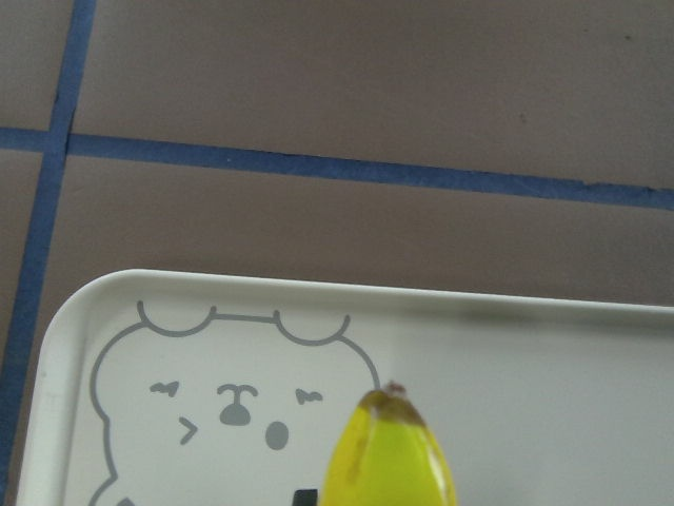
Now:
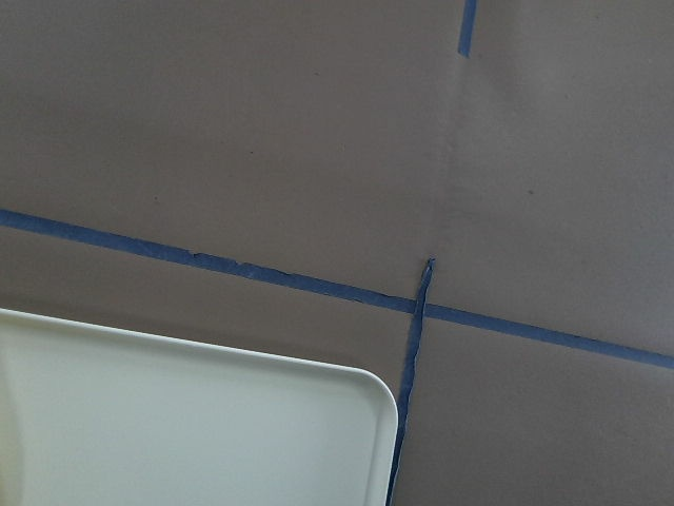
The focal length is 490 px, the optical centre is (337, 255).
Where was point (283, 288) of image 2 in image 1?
out of view
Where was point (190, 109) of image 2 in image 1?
out of view
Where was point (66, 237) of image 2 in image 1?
[423, 184]
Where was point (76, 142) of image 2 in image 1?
[406, 56]
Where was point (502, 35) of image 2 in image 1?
out of view
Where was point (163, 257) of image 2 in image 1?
[554, 195]
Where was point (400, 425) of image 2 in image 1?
out of view
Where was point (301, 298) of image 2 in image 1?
out of view
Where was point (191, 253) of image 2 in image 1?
[589, 184]
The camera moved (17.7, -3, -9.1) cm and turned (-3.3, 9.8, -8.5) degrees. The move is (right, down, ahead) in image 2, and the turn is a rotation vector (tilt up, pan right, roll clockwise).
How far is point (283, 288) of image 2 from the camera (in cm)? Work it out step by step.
In image 1: out of view, so can't triangulate
Estimated depth: about 33.9 cm
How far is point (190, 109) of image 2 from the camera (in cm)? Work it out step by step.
In image 1: out of view, so can't triangulate
Estimated depth: about 33.7 cm
